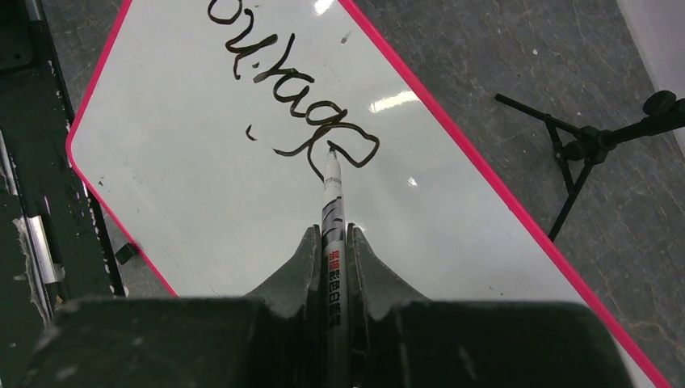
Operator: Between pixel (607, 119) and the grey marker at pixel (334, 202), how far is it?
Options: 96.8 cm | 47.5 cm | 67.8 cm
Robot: 47.5 cm
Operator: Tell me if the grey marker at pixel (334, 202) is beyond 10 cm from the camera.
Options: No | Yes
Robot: Yes
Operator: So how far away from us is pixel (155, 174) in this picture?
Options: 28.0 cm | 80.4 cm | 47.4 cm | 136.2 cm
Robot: 28.0 cm
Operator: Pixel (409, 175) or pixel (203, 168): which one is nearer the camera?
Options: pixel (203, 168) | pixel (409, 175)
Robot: pixel (409, 175)
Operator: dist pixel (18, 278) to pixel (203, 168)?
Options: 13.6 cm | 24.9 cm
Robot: 24.9 cm
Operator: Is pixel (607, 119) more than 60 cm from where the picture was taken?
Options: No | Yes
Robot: No
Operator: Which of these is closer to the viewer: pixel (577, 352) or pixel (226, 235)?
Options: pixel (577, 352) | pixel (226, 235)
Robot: pixel (577, 352)
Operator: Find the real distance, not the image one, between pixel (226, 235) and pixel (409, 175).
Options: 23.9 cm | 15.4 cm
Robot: 15.4 cm
